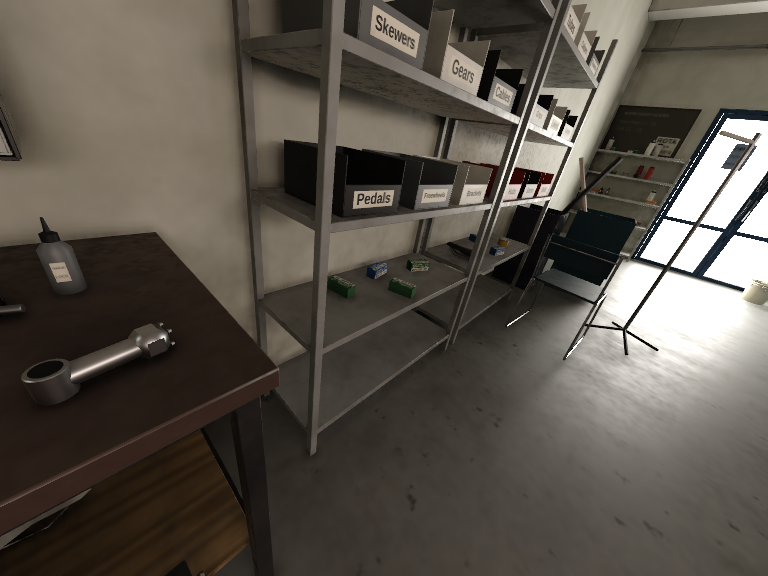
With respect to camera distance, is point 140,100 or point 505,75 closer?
point 140,100

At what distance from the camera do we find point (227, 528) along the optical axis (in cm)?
75.3

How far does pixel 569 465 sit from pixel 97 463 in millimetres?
1662

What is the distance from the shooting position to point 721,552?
1.083 meters

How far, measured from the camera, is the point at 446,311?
2078 mm

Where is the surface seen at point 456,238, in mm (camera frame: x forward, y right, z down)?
(2260, 582, -397)

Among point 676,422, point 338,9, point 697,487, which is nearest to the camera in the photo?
point 338,9

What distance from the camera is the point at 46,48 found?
1.817 feet

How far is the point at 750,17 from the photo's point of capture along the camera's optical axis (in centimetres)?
350.5

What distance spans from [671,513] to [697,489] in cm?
26.1

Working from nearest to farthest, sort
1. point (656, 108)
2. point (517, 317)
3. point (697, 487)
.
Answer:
point (697, 487) → point (517, 317) → point (656, 108)

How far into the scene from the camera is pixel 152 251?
27.45 inches

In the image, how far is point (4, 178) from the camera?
1.911 ft

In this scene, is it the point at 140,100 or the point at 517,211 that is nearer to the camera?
the point at 140,100

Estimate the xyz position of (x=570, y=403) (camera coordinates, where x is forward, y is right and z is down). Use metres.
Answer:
(1.648, 1.091, 0.676)

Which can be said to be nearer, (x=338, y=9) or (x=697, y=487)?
(x=338, y=9)

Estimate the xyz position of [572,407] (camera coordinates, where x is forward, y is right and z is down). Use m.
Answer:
(1.623, 1.086, 0.688)

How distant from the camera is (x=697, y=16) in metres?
3.391

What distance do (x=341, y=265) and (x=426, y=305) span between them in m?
0.903

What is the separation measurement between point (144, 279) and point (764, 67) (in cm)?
662.4

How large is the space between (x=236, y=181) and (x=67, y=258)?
1.683ft

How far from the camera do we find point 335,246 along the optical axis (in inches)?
52.70

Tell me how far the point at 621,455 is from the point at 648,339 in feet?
5.268
